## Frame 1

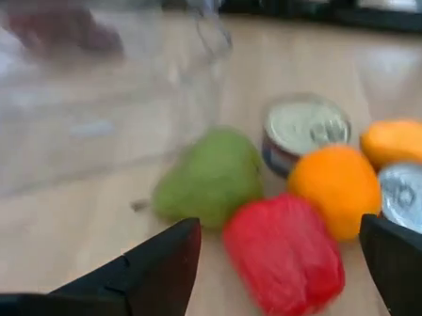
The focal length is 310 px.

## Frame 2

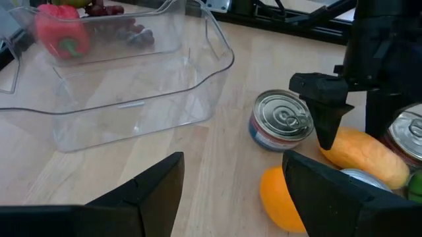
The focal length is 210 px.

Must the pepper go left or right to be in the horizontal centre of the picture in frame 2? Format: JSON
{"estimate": "right"}
